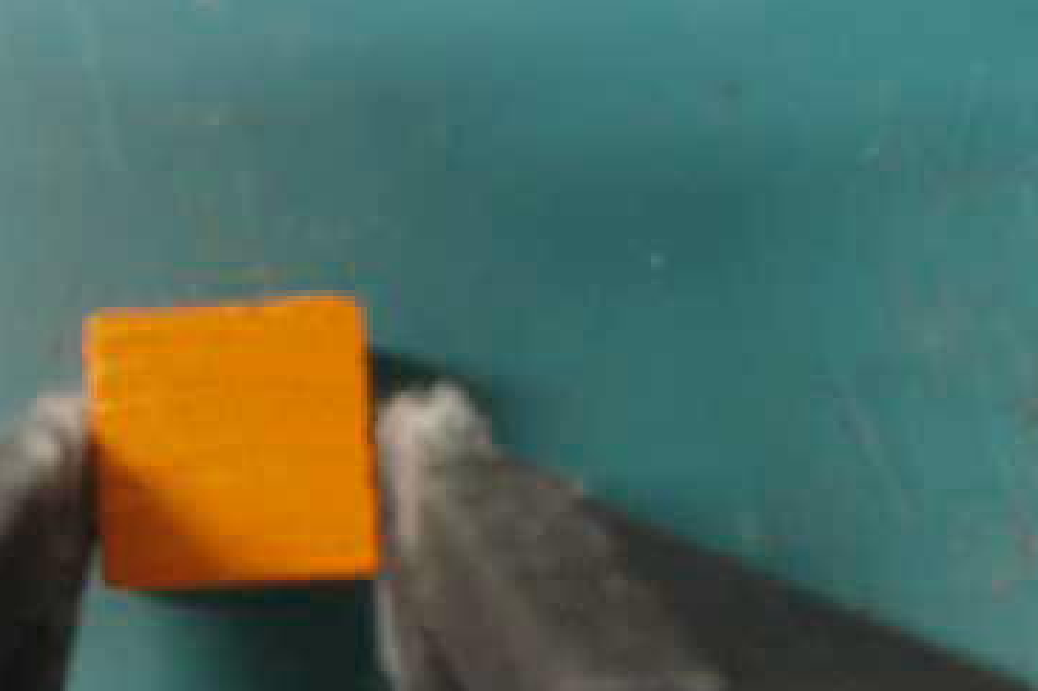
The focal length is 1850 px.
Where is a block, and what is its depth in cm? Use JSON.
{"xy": [234, 439], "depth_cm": 15.6}
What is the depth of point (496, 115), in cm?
18.8
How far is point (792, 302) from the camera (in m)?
0.18
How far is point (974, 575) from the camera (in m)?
0.18
